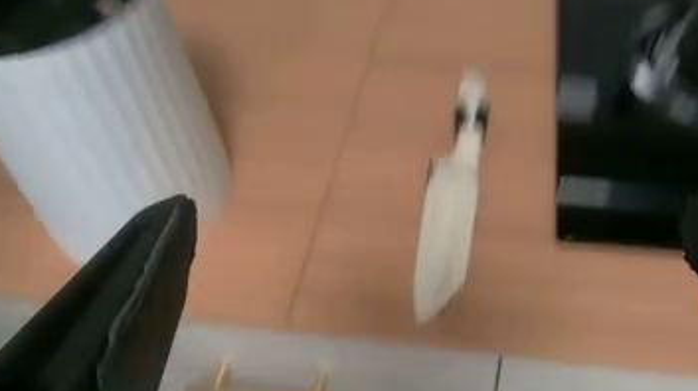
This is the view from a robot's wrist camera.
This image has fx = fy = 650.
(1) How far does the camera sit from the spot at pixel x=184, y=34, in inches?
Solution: 25.8
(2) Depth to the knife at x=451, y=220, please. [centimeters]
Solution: 46.7
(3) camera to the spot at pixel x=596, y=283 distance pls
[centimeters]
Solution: 41.8
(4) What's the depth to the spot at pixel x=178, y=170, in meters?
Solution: 0.491
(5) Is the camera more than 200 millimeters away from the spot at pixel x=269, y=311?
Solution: yes
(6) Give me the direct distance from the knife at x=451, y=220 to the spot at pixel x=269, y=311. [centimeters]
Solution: 14.5
